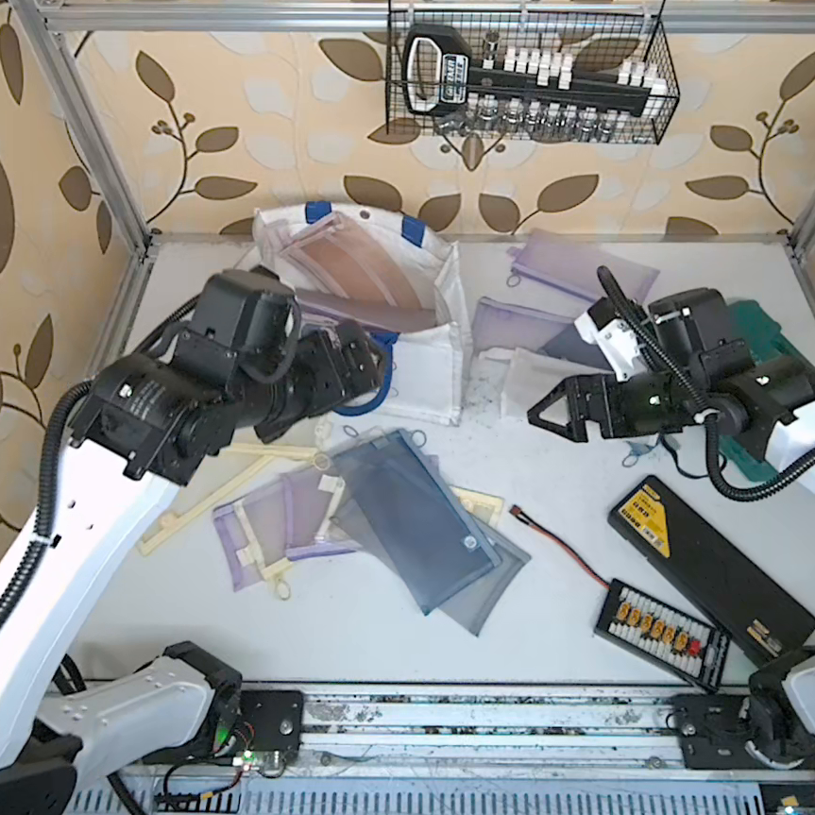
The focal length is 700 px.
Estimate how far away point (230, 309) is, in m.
0.49
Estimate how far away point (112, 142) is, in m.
1.12
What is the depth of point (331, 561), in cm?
88.1
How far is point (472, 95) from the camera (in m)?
0.89
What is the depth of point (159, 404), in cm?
43.9
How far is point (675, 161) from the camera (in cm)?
115.0
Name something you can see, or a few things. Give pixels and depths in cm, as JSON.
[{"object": "pink mesh pouch", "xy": [332, 243], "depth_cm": 96.6}, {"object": "black charger board", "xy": [693, 647], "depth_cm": 79.5}, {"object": "purple mesh pouch", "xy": [497, 322], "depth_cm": 113.5}]
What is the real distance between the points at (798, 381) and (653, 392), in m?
0.14
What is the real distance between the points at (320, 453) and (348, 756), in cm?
35.6
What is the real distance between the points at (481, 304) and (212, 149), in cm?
50.3
